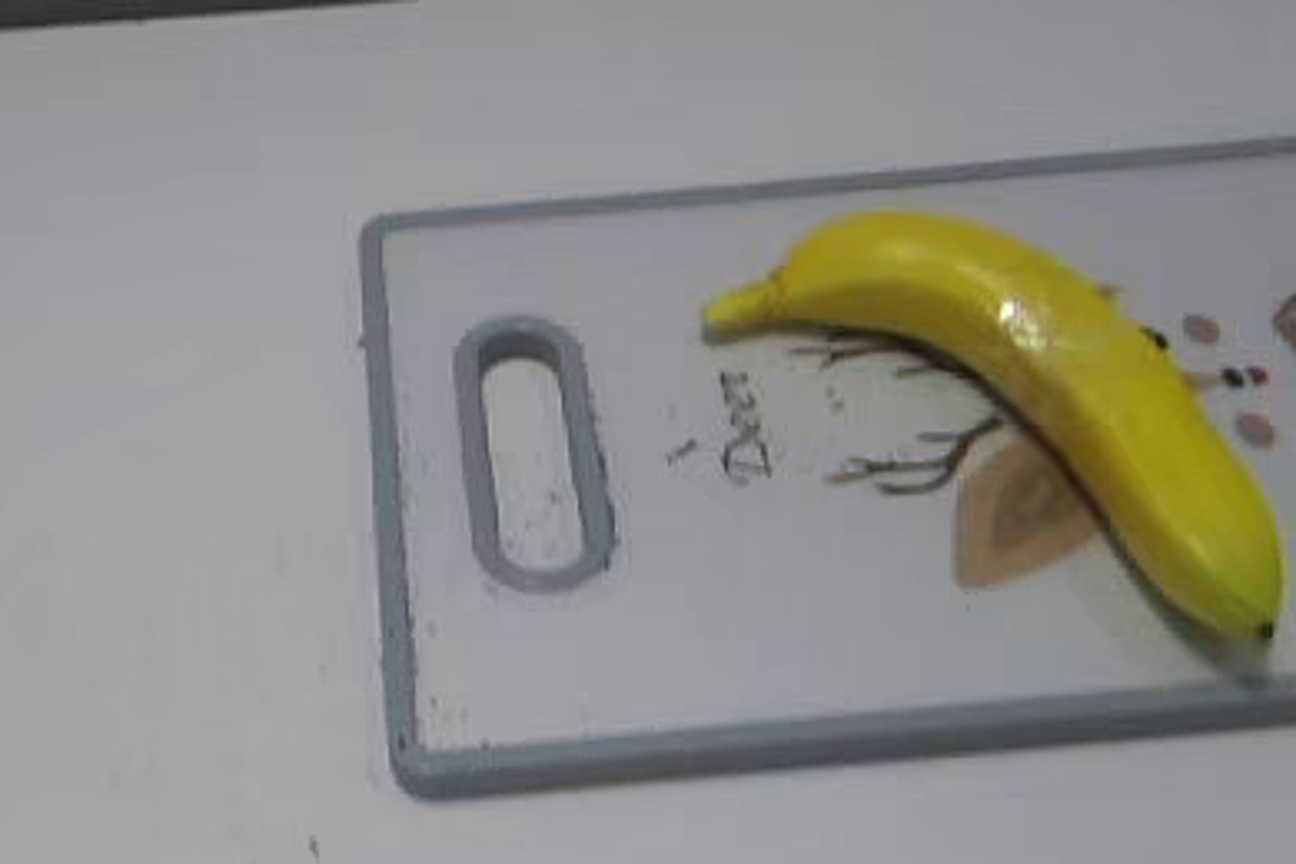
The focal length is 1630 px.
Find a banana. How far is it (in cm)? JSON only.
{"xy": [962, 290], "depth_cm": 46.9}
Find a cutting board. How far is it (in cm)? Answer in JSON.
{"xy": [666, 559], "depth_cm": 45.4}
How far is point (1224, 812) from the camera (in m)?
0.399
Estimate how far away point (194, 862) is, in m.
0.412
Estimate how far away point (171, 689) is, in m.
0.445
